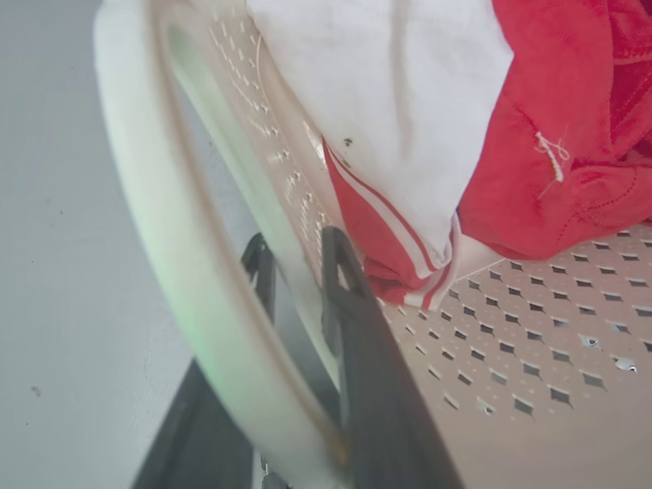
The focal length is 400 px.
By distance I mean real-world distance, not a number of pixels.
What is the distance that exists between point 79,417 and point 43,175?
10.97 inches

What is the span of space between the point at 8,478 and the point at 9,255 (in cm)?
27.4

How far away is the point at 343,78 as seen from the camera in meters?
0.202

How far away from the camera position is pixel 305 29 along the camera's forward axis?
196 millimetres

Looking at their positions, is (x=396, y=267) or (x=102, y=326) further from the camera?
(x=102, y=326)

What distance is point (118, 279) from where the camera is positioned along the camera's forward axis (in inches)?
16.80

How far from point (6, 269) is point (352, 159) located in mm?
419

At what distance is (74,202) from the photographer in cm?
40.7

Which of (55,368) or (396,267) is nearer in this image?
(396,267)

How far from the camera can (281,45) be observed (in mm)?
198

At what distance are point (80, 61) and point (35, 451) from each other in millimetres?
448

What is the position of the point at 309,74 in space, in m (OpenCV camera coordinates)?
(-0.008, -0.090, 0.203)

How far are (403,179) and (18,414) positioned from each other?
51.3 cm

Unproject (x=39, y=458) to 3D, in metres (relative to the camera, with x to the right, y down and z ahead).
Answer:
(-0.337, 0.253, 0.458)

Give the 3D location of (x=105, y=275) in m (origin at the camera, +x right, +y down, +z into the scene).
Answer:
(-0.240, 0.034, 0.425)

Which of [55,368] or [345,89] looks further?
[55,368]

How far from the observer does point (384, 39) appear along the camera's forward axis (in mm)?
192

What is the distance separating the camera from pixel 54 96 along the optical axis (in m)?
0.387

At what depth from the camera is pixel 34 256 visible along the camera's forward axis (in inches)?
16.29

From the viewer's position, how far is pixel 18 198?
401mm

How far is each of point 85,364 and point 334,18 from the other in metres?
0.447
